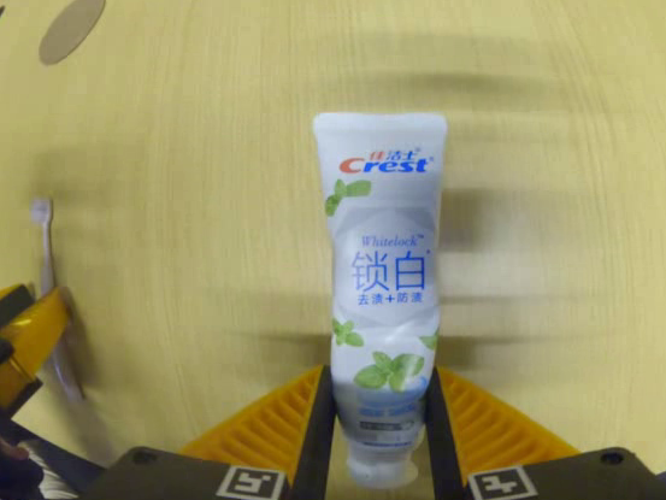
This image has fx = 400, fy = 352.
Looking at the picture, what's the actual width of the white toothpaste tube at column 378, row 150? 0.033m.
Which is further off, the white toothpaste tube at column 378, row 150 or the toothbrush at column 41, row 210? The toothbrush.
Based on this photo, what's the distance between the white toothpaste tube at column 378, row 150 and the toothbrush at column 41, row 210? 0.248m.
